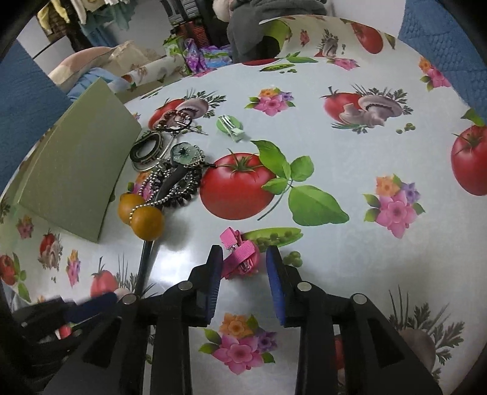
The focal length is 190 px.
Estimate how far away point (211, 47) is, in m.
1.039
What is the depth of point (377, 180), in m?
0.132
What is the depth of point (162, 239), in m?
0.153
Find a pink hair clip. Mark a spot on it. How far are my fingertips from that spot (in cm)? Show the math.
Where the fingertips would meet: at (243, 254), depth ≈ 12.9 cm
Pink hair clip: at (242, 261), depth ≈ 11.9 cm
Forward = object depth − fingertip depth = 11.9 − 12.9 = -1.0 cm
Right of the fingertips ≈ -0.1 cm
Down from the fingertips ≈ 0.2 cm
Total distance = √(forward² + right² + down²) = √((-1.0)² + (-0.1)² + 0.2²) = 1.0 cm
